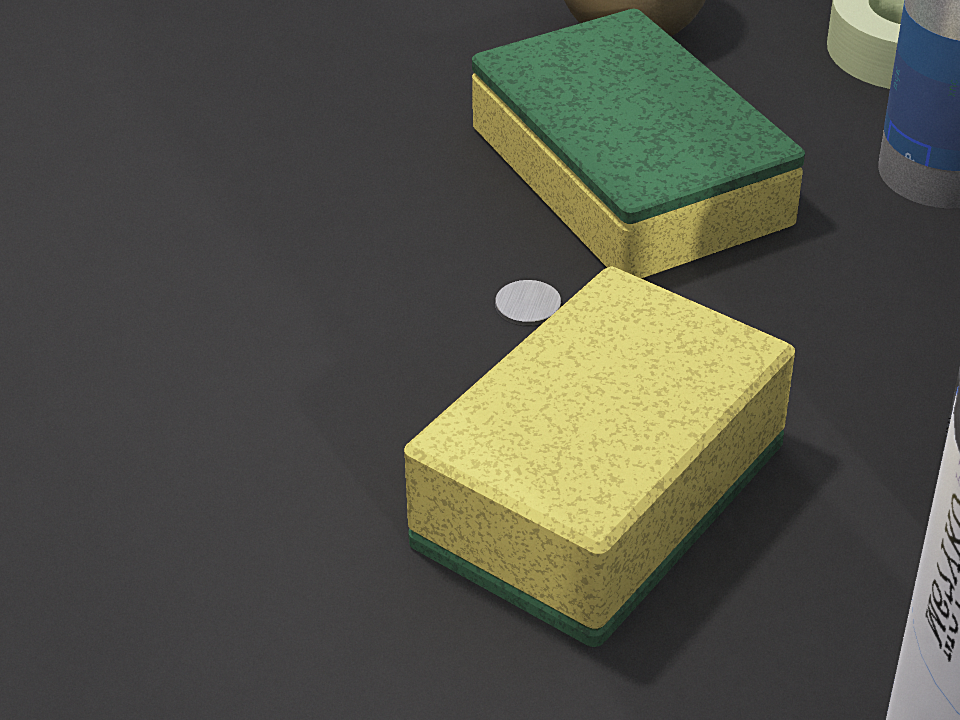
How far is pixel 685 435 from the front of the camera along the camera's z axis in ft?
1.535

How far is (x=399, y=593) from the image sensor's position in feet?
1.568

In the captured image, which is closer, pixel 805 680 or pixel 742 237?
pixel 805 680

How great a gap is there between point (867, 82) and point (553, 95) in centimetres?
13.0

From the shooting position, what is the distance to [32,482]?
1.674 ft

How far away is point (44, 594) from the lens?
0.479 metres

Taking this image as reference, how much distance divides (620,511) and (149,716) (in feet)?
0.411

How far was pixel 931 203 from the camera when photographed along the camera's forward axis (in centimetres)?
60.3

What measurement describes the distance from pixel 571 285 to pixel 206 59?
18.7 centimetres

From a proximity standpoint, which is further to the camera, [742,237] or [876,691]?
[742,237]

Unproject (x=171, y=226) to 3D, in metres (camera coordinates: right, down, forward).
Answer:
(-0.101, -0.043, 0.599)

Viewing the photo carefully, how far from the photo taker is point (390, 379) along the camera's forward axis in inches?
21.32

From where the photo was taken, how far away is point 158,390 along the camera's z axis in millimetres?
539

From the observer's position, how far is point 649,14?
65.0 centimetres

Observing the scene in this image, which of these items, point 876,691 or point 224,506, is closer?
point 876,691

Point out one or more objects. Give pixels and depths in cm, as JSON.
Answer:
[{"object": "sponge", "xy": [597, 452], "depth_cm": 46.4}]

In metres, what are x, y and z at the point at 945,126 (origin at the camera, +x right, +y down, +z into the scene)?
(0.148, -0.074, 0.583)

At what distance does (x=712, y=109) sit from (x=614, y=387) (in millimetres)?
149
